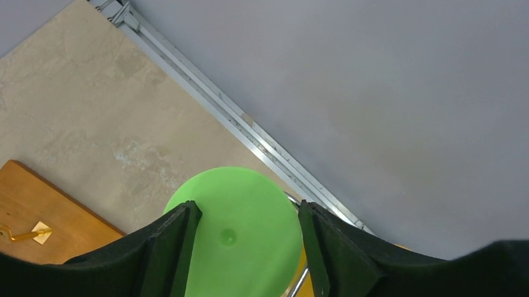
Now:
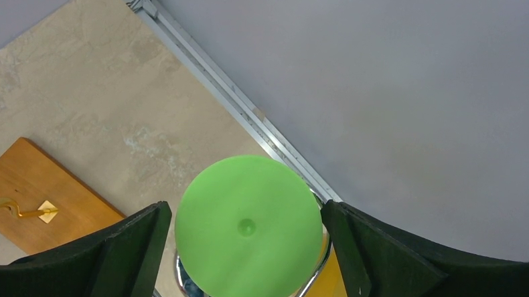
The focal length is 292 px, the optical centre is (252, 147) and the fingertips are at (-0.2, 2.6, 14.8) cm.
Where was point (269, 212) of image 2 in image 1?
[249, 220]
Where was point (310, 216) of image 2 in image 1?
[288, 220]
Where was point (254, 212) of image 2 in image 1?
[235, 222]
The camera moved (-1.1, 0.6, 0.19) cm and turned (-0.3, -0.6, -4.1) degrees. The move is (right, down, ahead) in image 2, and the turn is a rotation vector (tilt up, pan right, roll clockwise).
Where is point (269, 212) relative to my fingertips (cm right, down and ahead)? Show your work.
Same point in image 1: (249, 220)
Lens distortion: small
With the camera's turn undone = (249, 220) rotated by (0.3, 0.6, 4.1) degrees = (247, 218)
Disparity in x = 247 − 269 = -22 px
Pixels from centre = 247 − 252 = -5 px
Depth = (focal length × move right − pixels from centre × move ahead) / disparity = (292 × (-1.1) − (-5) × 0.19) / (-22) = (-321.2 − (-0.95)) / (-22) = -320.25 / (-22) = 14.6 cm
Right of the camera = (x − centre x) × depth / focal length = (269 − 252) × 14.6 / 292 = 0.8 cm
Down from the camera = (y − centre y) × depth / focal length = (212 − 147) × 14.6 / 292 = 3.2 cm
From the fingertips = (right, down, depth) − fingertips = (0.8, 3.2, 14.6) − (-0.2, 2.6, 14.8) = (1.0, 0.6, -0.2) cm
Between the fingers? yes
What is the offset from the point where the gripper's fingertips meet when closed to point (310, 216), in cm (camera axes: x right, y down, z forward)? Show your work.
Same point in image 1: (288, 220)
Lens distortion: small
With the camera's turn undone = (288, 220) rotated by (0.3, 0.6, 4.1) degrees = (286, 221)
Disparity in x = 286 − 310 = -24 px
Pixels from centre = 286 − 252 = 34 px
Depth = (focal length × move right − pixels from centre × move ahead) / disparity = (292 × (-1.1) − 34 × 0.19) / (-24) = (-321.2 − 6.46) / (-24) = -327.66 / (-24) = 13.7 cm
Right of the camera = (x − centre x) × depth / focal length = (310 − 252) × 13.7 / 292 = 2.7 cm
Down from the camera = (y − centre y) × depth / focal length = (216 − 147) × 13.7 / 292 = 3.2 cm
From the fingertips = (right, down, depth) − fingertips = (2.7, 3.2, 13.7) − (-0.2, 2.6, 14.8) = (2.9, 0.6, -1.1) cm
Between the fingers? maybe
